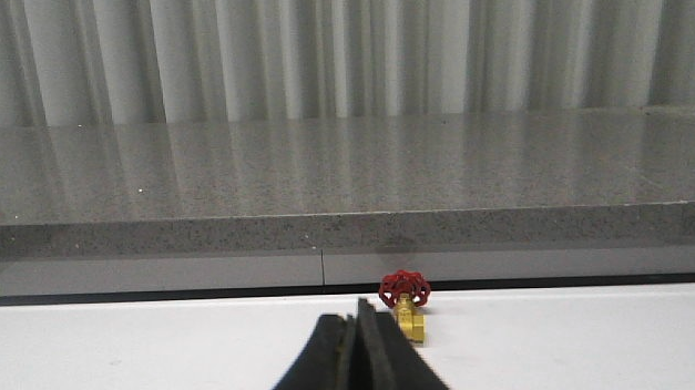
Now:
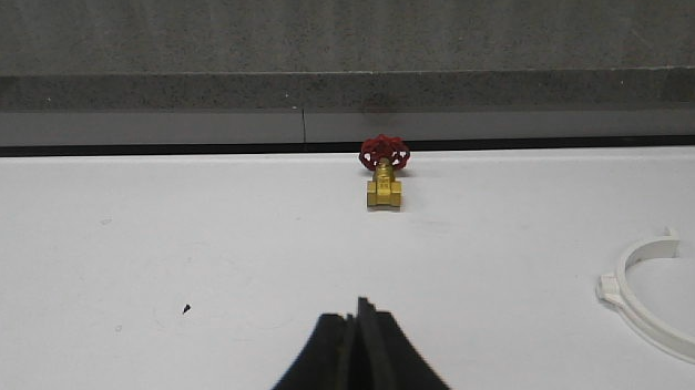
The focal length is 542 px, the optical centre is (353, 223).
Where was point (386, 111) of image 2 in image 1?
[404, 251]
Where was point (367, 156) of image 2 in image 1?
[387, 294]
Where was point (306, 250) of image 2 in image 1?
hidden
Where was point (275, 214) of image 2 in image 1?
[291, 352]
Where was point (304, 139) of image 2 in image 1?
[323, 281]
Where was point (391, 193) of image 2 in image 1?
[414, 326]
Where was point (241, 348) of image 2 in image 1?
out of view
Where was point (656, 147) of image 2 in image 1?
[685, 284]
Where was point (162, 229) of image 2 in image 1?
[172, 369]
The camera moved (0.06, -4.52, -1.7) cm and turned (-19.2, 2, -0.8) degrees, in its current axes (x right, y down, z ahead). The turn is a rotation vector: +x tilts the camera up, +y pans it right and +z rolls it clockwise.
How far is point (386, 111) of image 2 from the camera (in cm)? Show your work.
Same point in image 1: (404, 251)
Lens distortion: small
Without the rotation = (404, 251) rotated by (19.2, -2, 0.8) degrees = (387, 66)
Parallax in y = 66 − 111 = -45 px
Pixels from centre = 66 − 223 = -157 px
Depth = (focal length × move down − pixels from centre × move ahead) / parallax = (542 × (-4.52) − (-157) × (-1.7)) / (-45) = (-2449.84 − 266.9) / (-45) = -2716.74 / (-45) = 60.4 cm
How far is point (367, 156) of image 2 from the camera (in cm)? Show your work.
Same point in image 1: (387, 294)
Lens distortion: small
Without the rotation = (387, 294) rotated by (19.2, -2, 0.8) degrees = (368, 111)
Parallax in y = 111 − 156 = -45 px
Pixels from centre = 111 − 223 = -112 px
Depth = (focal length × move down − pixels from centre × move ahead) / parallax = (542 × (-4.52) − (-112) × (-1.7)) / (-45) = (-2449.84 − 190.4) / (-45) = -2640.24 / (-45) = 58.7 cm
